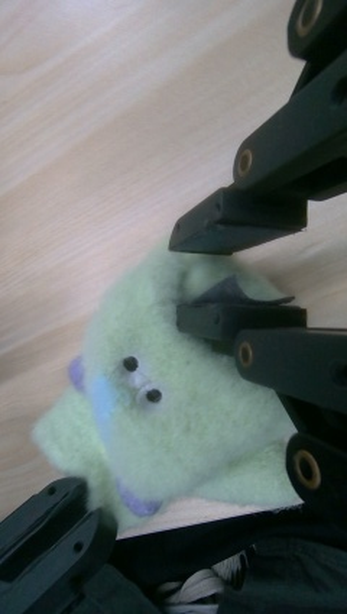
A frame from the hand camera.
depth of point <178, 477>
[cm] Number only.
12.4
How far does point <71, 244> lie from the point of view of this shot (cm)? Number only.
16.0
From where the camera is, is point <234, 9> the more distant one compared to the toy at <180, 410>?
Yes.
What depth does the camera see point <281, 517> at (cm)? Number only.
21.9
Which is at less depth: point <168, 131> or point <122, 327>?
point <122, 327>
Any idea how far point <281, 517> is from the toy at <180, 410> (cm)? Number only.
18.6
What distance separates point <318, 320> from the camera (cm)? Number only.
12.3
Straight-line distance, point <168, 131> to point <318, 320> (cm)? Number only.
10.5
